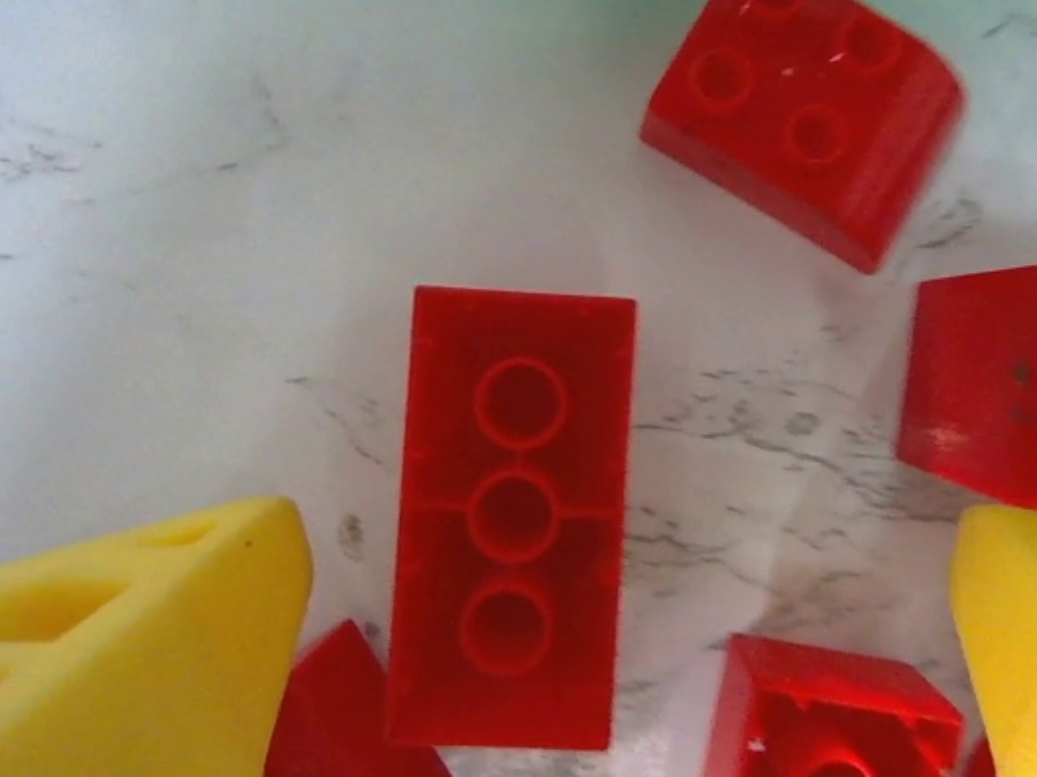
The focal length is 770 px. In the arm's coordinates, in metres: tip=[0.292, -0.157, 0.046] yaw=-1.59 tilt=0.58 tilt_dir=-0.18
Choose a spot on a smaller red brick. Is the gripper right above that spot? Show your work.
Smaller red brick: at (831, 720)
Where the gripper would land: (624, 528)
Offset right in the picture ≈ 0.031 m
Offset up in the picture ≈ -0.030 m
Picture right, in the arm's axes = (cos(yaw), sin(yaw)) = (cos(-1.59), sin(-1.59)) = (-0.019, -1.000)
Picture up, in the arm's axes = (-sin(yaw), cos(yaw)) = (1.000, -0.019)
Move = offset right × picture right + offset up × picture up = 0.031 × (-0.019, -1.000) + (-0.030) × (1.000, -0.019) = (-0.031, -0.030) m
Target = tip + move = (0.292, -0.157) + (-0.031, -0.030) = (0.261, -0.187) m
Length of the move = √((-0.031)² + (-0.030)²) = 0.043 m
Lined up (within 0.02 m)? 0.043 ≥ 0.02, so no
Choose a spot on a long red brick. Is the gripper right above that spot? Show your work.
Long red brick: at (510, 514)
Where the gripper would land: (624, 528)
Offset right in the picture ≈ -0.015 m
Offset up in the picture ≈ 0.002 m
Picture right, in the arm's axes = (cos(yaw), sin(yaw)) = (cos(-1.59), sin(-1.59)) = (-0.019, -1.000)
Picture up, in the arm's axes = (-sin(yaw), cos(yaw)) = (1.000, -0.019)
Move = offset right × picture right + offset up × picture up = -0.015 × (-0.019, -1.000) + 0.002 × (1.000, -0.019) = (0.002, 0.015) m
Target = tip + move = (0.292, -0.157) + (0.002, 0.015) = (0.294, -0.142) m
Length of the move = √(0.002² + 0.015²) = 0.015 m
Lined up (within 0.02 m)? 0.015 < 0.02, so yes
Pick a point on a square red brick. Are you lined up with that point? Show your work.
Square red brick: at (805, 99)
Where the gripper would land: (624, 528)
Offset right in the picture ≈ 0.027 m
Offset up in the picture ≈ 0.061 m
Picture right, in the arm's axes = (cos(yaw), sin(yaw)) = (cos(-1.59), sin(-1.59)) = (-0.019, -1.000)
Picture up, in the arm's axes = (-sin(yaw), cos(yaw)) = (1.000, -0.019)
Move = offset right × picture right + offset up × picture up = 0.027 × (-0.019, -1.000) + 0.061 × (1.000, -0.019) = (0.060, -0.028) m
Target = tip + move = (0.292, -0.157) + (0.060, -0.028) = (0.352, -0.185) m
Length of the move = √(0.060² + (-0.028)²) = 0.066 m
Lined up (within 0.02 m)? 0.066 ≥ 0.02, so no
